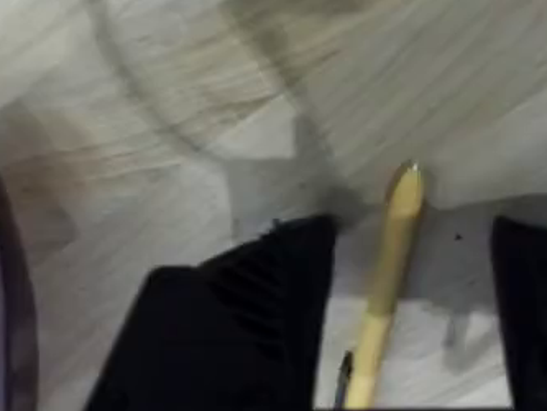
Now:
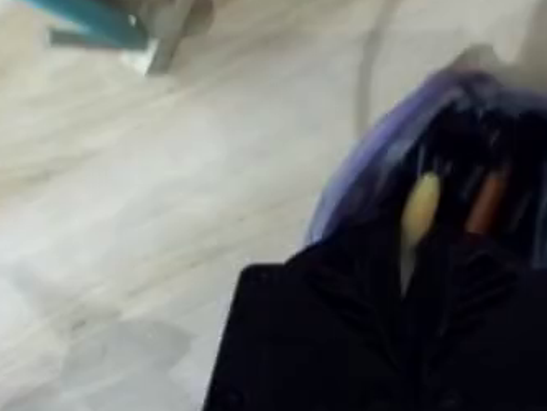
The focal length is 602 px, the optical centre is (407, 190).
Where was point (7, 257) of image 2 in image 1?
out of view
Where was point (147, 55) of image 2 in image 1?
out of view
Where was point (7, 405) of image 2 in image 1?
out of view
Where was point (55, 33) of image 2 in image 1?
out of view
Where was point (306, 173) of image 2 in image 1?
out of view
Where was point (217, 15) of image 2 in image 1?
out of view
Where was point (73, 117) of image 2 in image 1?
out of view
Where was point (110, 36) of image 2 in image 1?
out of view
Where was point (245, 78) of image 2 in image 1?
out of view
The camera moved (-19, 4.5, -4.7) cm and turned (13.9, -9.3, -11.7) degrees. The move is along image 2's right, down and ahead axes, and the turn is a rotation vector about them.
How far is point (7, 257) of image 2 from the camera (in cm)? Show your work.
In image 1: out of view, so can't triangulate
Depth ≈ 35.3 cm
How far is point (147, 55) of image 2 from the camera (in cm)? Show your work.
In image 1: out of view, so can't triangulate
Depth ≈ 29.0 cm
